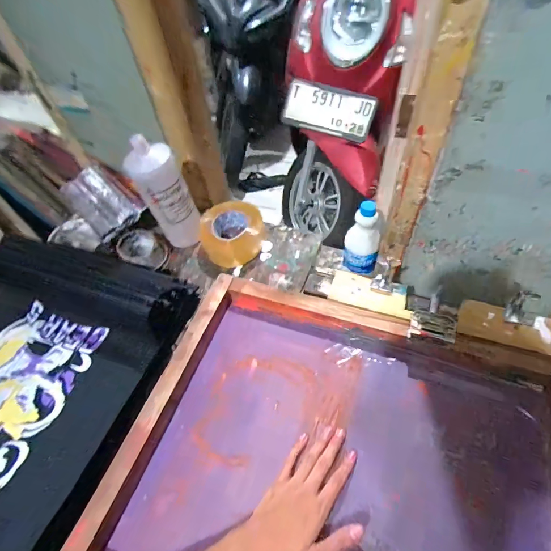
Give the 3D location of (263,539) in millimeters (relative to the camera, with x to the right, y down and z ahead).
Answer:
(-13, 292, 361)

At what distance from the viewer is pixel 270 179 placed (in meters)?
1.85

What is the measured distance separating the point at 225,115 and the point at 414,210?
128.4 cm

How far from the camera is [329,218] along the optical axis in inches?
53.32

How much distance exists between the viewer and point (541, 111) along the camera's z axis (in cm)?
41.3

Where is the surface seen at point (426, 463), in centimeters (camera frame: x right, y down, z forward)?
(19.8, 24.8, 43.0)

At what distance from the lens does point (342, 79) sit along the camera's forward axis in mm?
1035

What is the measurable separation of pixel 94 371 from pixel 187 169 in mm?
424

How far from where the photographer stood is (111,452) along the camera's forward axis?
1.457ft

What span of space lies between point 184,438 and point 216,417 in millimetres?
51

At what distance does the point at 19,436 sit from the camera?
433 mm

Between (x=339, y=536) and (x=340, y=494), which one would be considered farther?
(x=340, y=494)

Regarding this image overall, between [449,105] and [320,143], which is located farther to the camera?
[320,143]

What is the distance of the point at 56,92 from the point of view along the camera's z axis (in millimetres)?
594

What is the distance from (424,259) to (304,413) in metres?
0.39

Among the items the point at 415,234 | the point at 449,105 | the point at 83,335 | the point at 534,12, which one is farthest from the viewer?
the point at 415,234

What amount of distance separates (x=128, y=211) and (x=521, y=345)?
28.56 inches

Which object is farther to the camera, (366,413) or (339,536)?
(366,413)

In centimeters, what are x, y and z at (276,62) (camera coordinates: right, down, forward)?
(0.7, -98.7, 152.6)

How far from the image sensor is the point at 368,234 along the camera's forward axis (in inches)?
26.98

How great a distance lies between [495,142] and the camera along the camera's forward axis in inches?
18.00

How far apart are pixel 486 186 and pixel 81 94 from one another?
718mm

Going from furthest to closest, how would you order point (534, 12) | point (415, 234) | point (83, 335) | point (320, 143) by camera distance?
point (320, 143) → point (415, 234) → point (83, 335) → point (534, 12)
